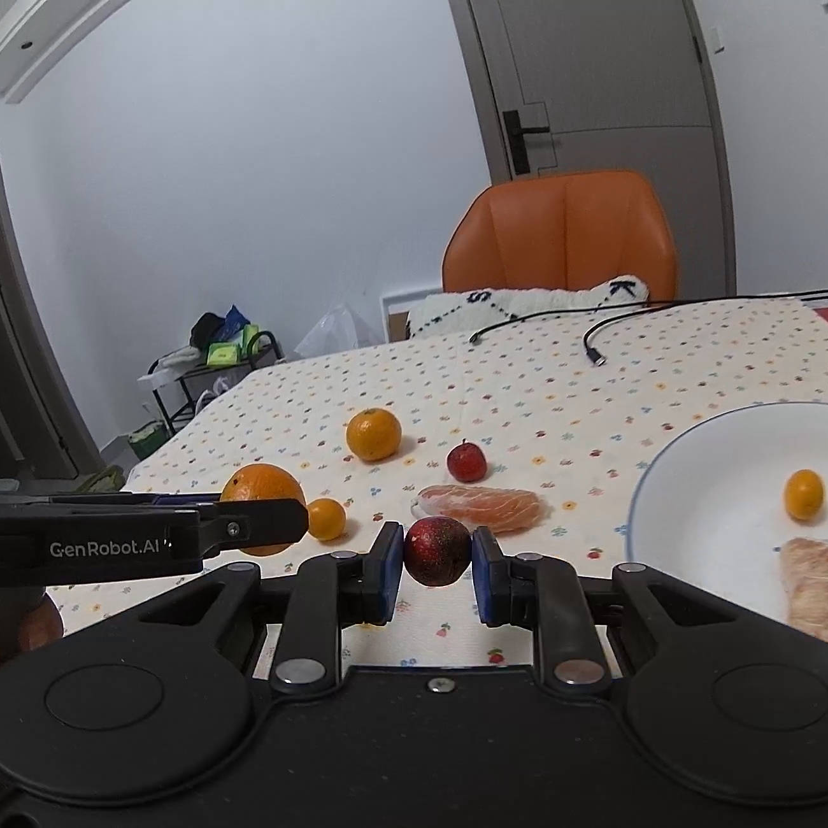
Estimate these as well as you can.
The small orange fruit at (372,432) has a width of 3.9 centimetres.
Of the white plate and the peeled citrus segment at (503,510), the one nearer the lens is the white plate.
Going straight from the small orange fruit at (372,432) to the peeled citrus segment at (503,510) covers 12.5 centimetres.
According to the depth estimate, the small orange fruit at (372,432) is 33.0 centimetres from the camera.
